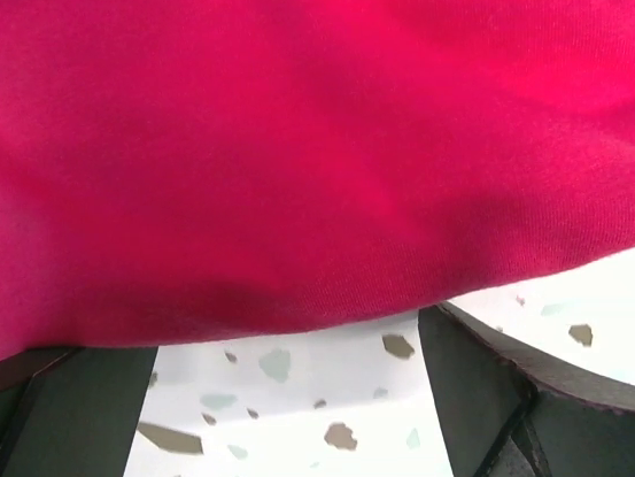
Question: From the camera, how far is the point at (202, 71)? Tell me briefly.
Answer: 113 mm or so.

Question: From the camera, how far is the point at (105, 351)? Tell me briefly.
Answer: 106 mm or so.

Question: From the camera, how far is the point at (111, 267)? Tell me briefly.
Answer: 121 mm or so.

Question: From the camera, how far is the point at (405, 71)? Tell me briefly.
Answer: 113 mm or so.

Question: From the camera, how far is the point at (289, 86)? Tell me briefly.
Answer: 114 mm or so.

